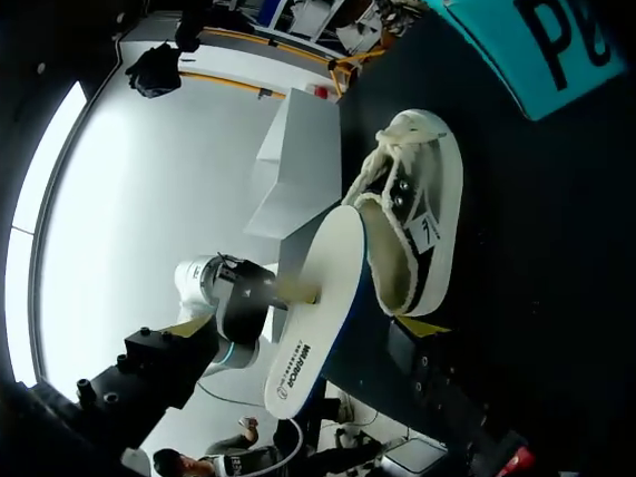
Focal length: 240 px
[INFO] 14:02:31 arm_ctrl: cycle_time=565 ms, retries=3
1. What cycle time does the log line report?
The log line reports a cycle time of 565 ms.
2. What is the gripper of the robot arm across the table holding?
It is holding a pale, flat insole.
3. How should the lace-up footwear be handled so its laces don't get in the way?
Keep the laces clear of the opening.
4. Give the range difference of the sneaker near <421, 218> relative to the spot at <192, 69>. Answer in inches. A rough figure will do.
-49
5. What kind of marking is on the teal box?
It has large black lettering on it.
